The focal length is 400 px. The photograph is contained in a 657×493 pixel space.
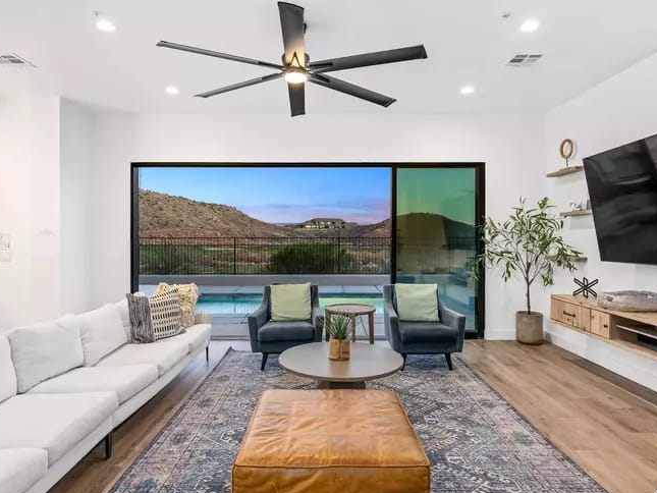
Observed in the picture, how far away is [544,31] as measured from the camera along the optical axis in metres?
3.18

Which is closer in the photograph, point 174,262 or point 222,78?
point 222,78

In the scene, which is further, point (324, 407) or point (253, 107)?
point (253, 107)

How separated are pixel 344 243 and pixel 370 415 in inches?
337

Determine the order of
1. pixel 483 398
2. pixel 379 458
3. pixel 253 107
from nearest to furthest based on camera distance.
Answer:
pixel 379 458 < pixel 483 398 < pixel 253 107

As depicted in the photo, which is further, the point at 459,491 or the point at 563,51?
the point at 563,51

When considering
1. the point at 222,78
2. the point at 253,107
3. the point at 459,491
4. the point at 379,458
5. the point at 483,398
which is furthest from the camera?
the point at 253,107

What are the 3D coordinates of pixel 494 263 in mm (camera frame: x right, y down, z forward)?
(2211, 225, 5394)

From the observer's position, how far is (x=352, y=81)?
14.1 ft

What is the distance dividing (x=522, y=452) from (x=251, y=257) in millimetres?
9317

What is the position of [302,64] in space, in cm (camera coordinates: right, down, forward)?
(-17, -119, 265)

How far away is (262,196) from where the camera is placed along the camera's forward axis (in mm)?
11313

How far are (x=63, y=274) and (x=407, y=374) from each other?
13.7ft

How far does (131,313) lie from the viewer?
3674mm

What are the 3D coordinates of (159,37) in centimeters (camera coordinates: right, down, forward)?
(-139, -171, 331)

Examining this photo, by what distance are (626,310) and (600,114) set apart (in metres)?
2.13

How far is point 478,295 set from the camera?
5.47 meters

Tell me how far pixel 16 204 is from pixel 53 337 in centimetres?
307

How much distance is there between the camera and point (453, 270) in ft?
18.4

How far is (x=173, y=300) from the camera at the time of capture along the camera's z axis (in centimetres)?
392

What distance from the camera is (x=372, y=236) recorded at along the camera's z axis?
10.8m

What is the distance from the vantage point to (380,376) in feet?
9.17

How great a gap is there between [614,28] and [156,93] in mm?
4446
